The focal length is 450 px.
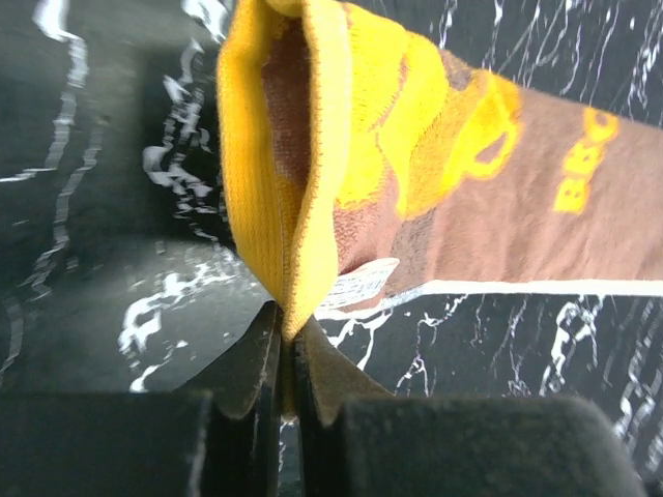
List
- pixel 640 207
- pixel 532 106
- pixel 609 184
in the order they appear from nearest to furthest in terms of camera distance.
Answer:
pixel 532 106 < pixel 609 184 < pixel 640 207

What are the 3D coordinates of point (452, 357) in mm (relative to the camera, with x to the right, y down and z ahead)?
(82, 75, 313)

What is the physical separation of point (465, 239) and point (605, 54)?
0.160 metres

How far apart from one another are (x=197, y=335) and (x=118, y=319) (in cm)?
3.8

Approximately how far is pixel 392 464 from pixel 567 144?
0.317 metres

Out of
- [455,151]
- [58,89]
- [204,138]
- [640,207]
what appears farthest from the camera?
[640,207]

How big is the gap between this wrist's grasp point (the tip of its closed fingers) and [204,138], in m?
0.089

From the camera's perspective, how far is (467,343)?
0.317 m

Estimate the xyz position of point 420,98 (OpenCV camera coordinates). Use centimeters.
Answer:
(4.1, -7.0, 21.4)

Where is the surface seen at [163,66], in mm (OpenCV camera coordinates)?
(-68, -73, 175)

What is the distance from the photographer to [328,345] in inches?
4.04

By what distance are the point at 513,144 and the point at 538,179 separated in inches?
1.37

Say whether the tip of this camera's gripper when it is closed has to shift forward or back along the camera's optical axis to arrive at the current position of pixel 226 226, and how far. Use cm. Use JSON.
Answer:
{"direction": "forward", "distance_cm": 5.7}

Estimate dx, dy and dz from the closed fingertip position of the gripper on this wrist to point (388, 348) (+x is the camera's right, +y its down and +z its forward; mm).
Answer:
(49, 42, 132)

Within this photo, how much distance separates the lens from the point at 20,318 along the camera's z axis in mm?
171

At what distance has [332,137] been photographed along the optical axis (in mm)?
105

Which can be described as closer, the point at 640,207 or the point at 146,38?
the point at 146,38

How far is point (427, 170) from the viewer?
9.29 inches

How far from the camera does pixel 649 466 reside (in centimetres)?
54.2

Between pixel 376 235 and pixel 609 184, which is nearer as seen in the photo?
pixel 376 235

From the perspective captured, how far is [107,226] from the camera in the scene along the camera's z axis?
17.9 cm

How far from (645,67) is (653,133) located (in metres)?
0.049

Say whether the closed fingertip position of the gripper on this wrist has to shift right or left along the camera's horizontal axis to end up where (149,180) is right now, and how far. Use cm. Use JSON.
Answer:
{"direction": "left", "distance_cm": 6.2}

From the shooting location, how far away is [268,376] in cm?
9.1

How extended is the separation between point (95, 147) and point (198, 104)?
4.5cm

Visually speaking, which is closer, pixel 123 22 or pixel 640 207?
pixel 123 22

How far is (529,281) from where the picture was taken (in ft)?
1.059
